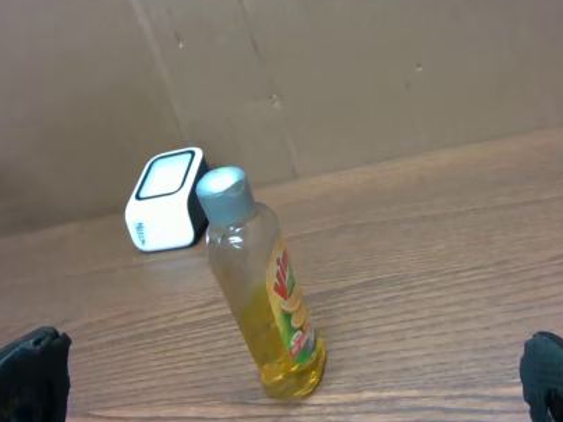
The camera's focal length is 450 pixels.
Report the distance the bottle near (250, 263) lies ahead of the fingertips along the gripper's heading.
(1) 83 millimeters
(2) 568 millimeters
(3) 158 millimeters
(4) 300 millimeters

(3) 158 millimeters

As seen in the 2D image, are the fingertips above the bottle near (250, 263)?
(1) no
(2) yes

(1) no

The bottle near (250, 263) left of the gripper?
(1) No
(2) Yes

(2) Yes

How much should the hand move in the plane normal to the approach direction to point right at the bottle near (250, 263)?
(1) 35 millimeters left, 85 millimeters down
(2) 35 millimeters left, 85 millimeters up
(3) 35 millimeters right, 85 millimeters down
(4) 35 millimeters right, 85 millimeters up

(1) 35 millimeters left, 85 millimeters down

